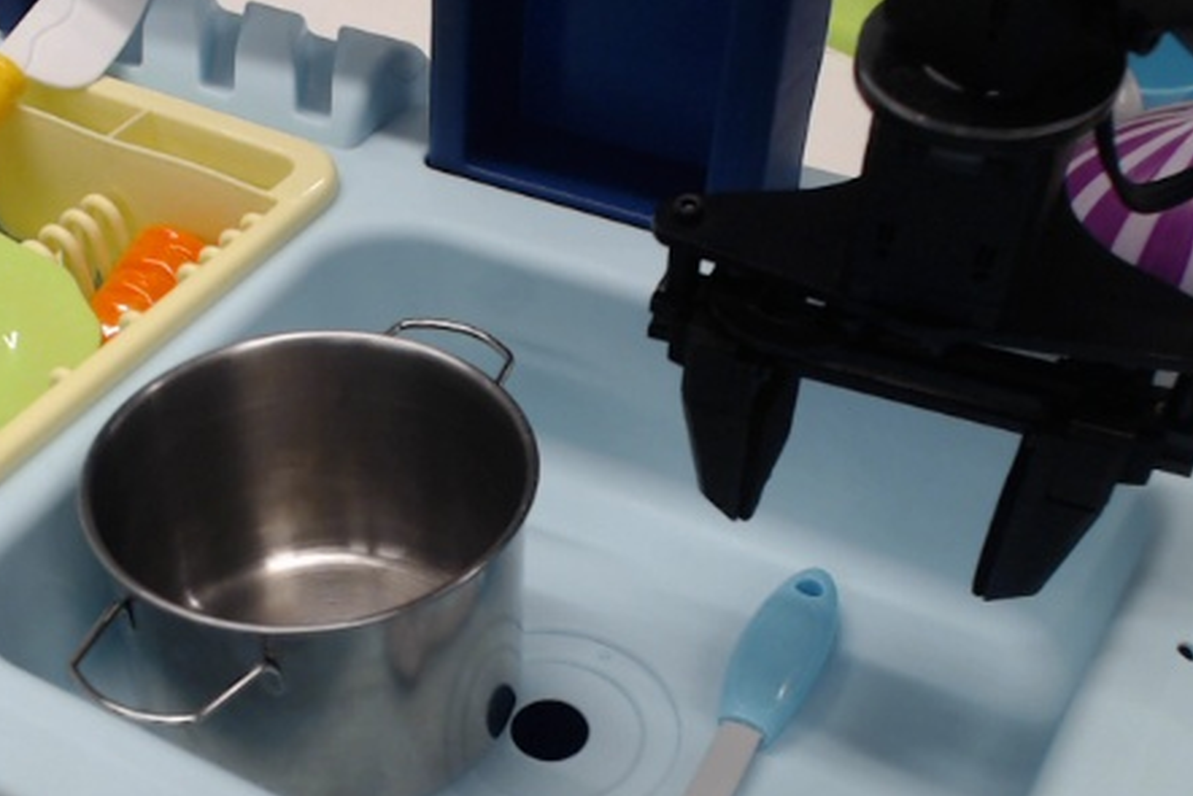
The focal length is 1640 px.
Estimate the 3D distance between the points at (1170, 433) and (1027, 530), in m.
0.030
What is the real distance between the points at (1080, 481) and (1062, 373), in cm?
2.0
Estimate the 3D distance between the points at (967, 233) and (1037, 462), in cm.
4.8
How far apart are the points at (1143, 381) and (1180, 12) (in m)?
0.069
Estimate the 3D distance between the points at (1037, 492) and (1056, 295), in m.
0.036
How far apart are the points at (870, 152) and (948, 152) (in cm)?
1.2
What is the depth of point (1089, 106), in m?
0.239
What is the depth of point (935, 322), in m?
0.277
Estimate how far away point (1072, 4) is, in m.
0.229
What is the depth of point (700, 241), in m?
0.295
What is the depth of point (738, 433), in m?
0.315
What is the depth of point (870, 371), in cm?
30.2
